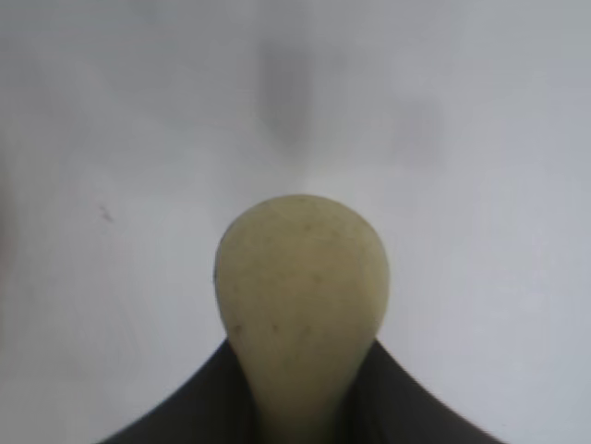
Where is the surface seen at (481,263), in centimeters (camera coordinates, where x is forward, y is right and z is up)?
(15.8, 6.1, -1.7)

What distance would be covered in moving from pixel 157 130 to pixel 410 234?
93mm

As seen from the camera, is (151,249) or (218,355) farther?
(151,249)

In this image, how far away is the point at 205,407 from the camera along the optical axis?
0.072 m

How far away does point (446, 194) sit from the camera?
0.154 meters

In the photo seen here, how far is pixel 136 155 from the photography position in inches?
6.56

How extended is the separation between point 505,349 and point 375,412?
113mm

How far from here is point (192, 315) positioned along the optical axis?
18.1 centimetres

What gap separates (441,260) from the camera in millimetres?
160

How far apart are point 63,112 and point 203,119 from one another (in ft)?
0.164

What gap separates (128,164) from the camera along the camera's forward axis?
168 mm

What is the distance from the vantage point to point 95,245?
17.8 cm

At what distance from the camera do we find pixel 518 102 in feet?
0.476

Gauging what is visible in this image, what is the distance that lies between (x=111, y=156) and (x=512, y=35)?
5.34 inches

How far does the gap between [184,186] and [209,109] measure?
2.9cm

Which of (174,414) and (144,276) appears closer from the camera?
(174,414)

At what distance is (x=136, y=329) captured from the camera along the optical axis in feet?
0.609

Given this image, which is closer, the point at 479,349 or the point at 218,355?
the point at 218,355

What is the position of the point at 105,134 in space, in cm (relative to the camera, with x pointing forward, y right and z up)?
(16.6, -6.7, 2.7)

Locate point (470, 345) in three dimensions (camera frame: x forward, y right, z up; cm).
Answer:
(16.7, 6.0, -4.7)

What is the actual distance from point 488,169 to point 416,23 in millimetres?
50
